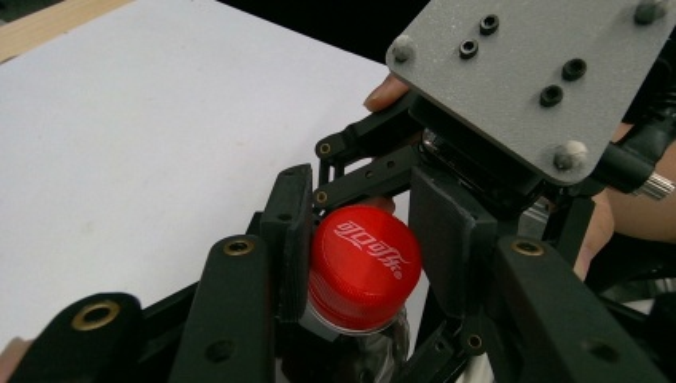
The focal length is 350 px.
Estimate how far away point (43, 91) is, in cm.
35.2
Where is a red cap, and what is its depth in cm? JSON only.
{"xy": [364, 267], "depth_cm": 8.2}
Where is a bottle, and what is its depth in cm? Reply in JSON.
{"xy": [346, 347], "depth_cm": 12.2}
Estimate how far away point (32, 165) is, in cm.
30.1
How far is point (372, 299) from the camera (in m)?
0.078
